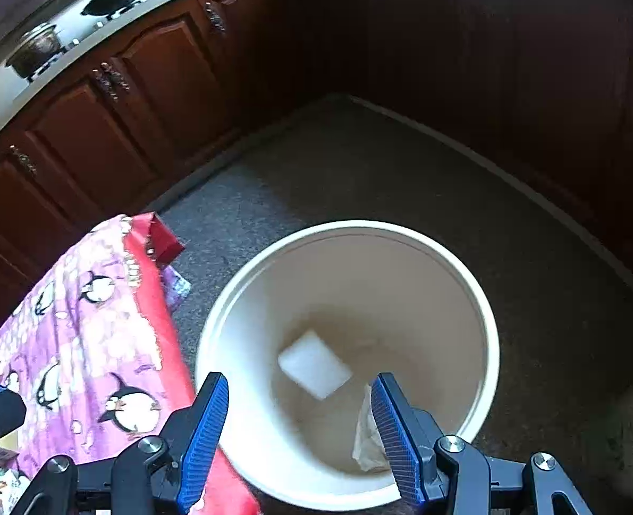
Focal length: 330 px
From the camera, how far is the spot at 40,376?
23 cm
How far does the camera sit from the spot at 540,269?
72 cm
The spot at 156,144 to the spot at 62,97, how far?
44 cm
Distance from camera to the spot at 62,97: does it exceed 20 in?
Yep
